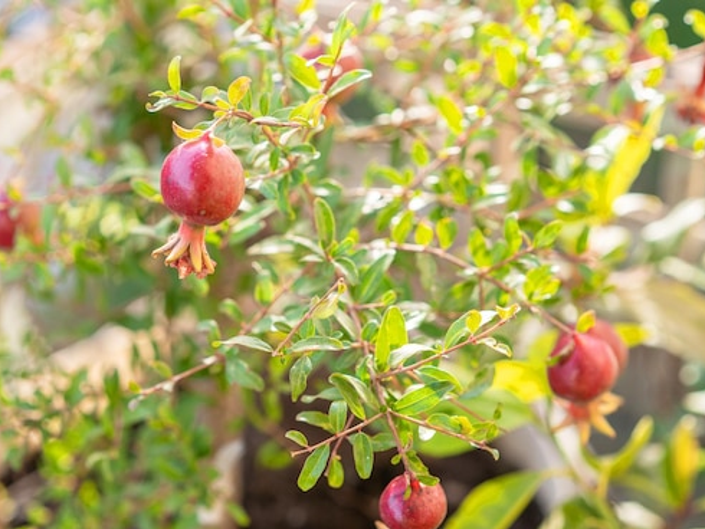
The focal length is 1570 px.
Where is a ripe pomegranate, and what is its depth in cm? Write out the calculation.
Location: (199, 199)
Endpoints: (182, 278), (210, 134)
Apparent span = √((210 − 182)² + (278 − 134)²) = 147 px
Physical span ≈ 5.4 cm
Distance from the camera = focal length × physical span / apparent span = 1570 × 5.4 / 147 = 57.7 cm
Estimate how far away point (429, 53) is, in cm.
83.3
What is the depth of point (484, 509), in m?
0.86
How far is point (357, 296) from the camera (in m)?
0.66
